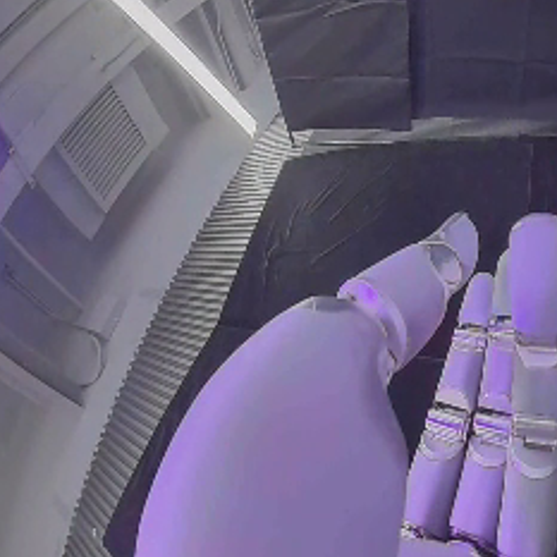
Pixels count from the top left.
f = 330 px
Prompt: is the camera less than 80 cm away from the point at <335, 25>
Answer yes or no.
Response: No.

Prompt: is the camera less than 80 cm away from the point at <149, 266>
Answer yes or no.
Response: No.

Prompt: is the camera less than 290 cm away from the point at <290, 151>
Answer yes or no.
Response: Yes.

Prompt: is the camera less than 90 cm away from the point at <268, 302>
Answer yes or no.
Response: No.

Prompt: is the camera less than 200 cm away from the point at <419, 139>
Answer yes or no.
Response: Yes.

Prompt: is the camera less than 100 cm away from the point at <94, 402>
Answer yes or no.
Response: No.

